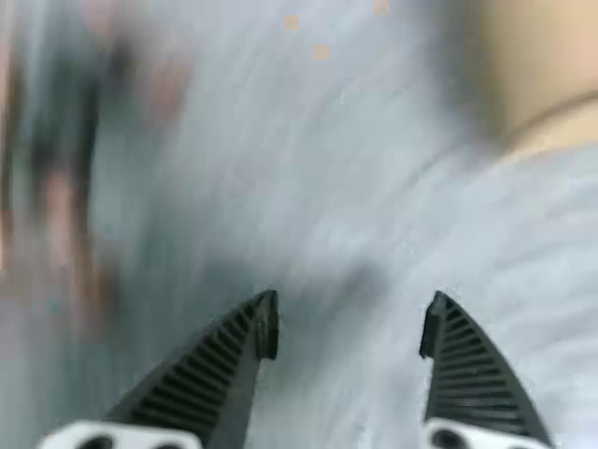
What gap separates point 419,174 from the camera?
0.544 feet

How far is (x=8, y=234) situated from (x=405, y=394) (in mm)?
185

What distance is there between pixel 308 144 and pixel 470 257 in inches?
3.05

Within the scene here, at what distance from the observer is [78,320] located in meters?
0.183

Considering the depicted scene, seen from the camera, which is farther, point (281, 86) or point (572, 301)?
point (281, 86)

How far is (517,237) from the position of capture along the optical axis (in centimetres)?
15.8

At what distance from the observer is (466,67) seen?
0.167m

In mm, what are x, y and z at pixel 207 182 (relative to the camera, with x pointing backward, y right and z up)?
(-178, -43, 18)

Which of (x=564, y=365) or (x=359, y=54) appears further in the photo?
(x=359, y=54)

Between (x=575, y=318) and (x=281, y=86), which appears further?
(x=281, y=86)

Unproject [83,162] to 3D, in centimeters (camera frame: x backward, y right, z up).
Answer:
(-18.8, -10.1, 2.8)

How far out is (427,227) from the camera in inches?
6.43

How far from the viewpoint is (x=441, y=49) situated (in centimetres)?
16.9

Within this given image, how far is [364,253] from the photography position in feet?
0.546

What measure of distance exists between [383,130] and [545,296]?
8.7 cm

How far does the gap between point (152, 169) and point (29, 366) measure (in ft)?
0.336

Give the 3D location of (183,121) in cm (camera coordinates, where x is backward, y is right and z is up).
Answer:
(-18.2, -5.5, 4.5)

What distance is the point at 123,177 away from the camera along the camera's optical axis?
18.4 centimetres

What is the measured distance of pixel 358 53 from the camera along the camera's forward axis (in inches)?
6.84

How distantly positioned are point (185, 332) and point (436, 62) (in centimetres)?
15.0

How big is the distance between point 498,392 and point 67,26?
0.225m
